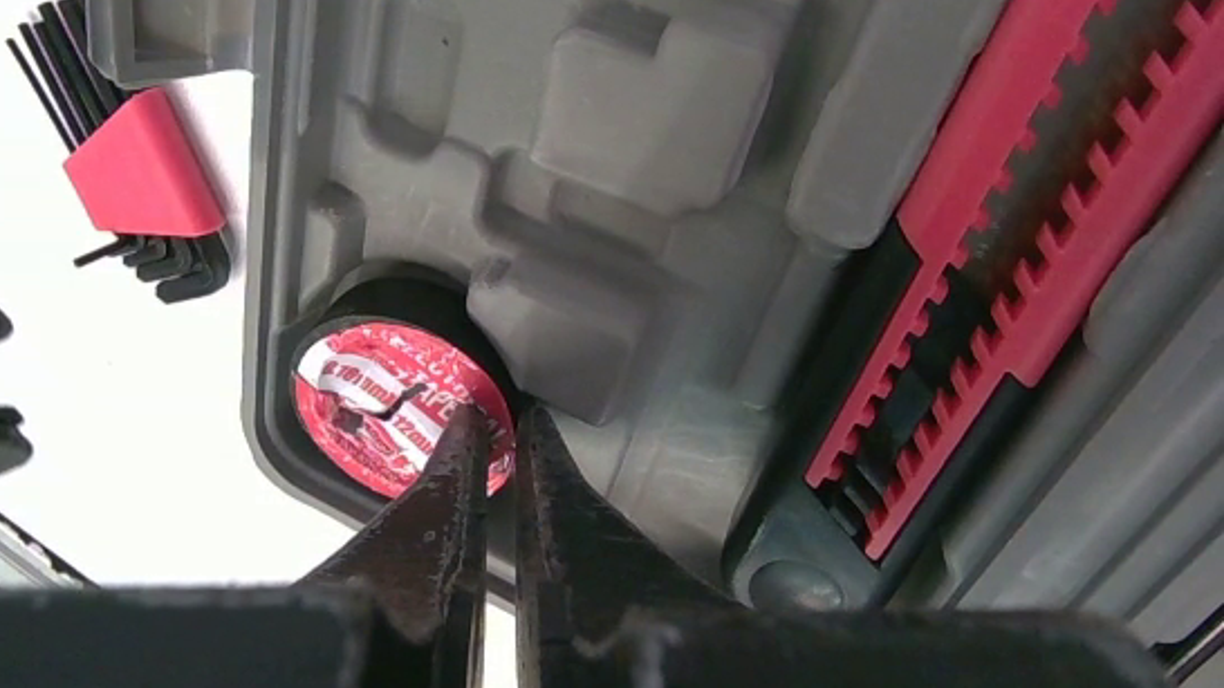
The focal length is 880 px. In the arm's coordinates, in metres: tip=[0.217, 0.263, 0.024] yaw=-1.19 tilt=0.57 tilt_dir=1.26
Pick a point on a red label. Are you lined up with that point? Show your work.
Red label: at (379, 386)
Spot straight below the gripper: (502, 422)
Offset right in the picture ~ -0.019 m
Offset up in the picture ~ 0.006 m
Picture right, in the arm's axes = (cos(yaw), sin(yaw)) = (cos(-1.19), sin(-1.19)) = (0.372, -0.928)
Picture up, in the arm's axes = (-sin(yaw), cos(yaw)) = (0.928, 0.372)
Move = offset right * picture right + offset up * picture up = -0.019 * (0.372, -0.928) + 0.006 * (0.928, 0.372) = (-0.001, 0.020) m
Goal = tip + move = (0.217, 0.263) + (-0.001, 0.020) = (0.216, 0.283) m
Length of the move = sqrt((-0.001)**2 + 0.020**2) = 0.02002 m
Lined up (within 0.02 m)? 0.02002 >= 0.02, so no
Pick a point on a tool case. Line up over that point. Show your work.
Tool case: at (787, 110)
Spot straight below the gripper: (502, 422)
Offset right in the picture ~ 0.038 m
Offset up in the picture ~ 0.059 m
Picture right, in the arm's axes = (cos(yaw), sin(yaw)) = (cos(-1.19), sin(-1.19)) = (0.372, -0.928)
Picture up, in the arm's axes = (-sin(yaw), cos(yaw)) = (0.928, 0.372)
Move = offset right * picture right + offset up * picture up = 0.038 * (0.372, -0.928) + 0.059 * (0.928, 0.372) = (0.069, -0.013) m
Goal = tip + move = (0.217, 0.263) + (0.069, -0.013) = (0.286, 0.250) m
Length of the move = sqrt(0.069**2 + (-0.013)**2) = 0.070 m
Lined up already (within 0.02 m)? 0.070 >= 0.02, so no
